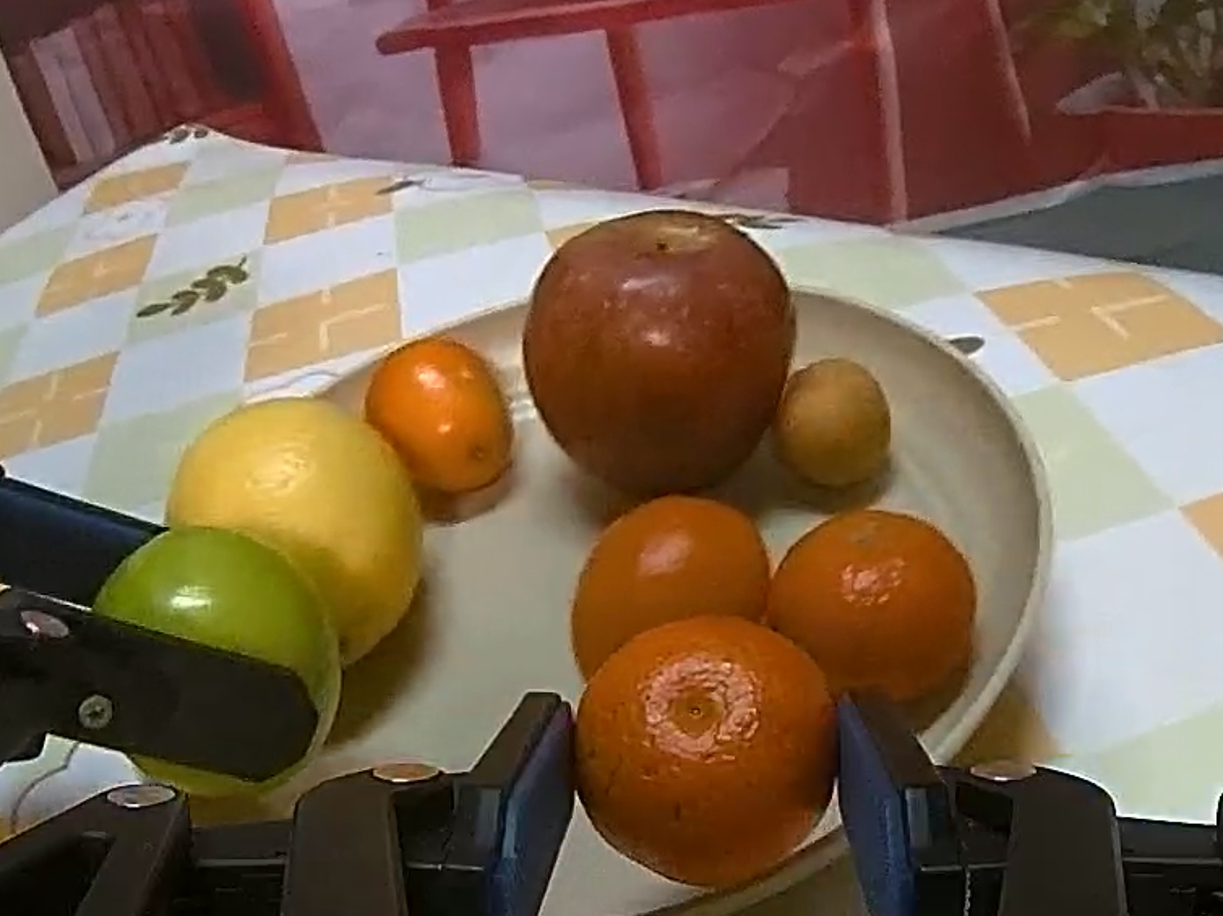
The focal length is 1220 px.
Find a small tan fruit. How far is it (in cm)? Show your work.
Location: (828, 432)
Opposite edges: (832, 359), (832, 488)
Apparent size = 488 - 359 = 129 px
Real size ≈ 2.9 cm
Depth = focal length × real size / apparent size = 1220 × 2.9 / 129 = 27.4 cm
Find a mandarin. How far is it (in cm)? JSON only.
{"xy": [701, 731], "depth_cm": 13.3}
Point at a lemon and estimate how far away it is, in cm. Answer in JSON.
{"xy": [296, 475], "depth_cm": 23.2}
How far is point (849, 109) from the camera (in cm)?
89.4
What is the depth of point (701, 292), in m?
0.254
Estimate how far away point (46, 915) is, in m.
0.075
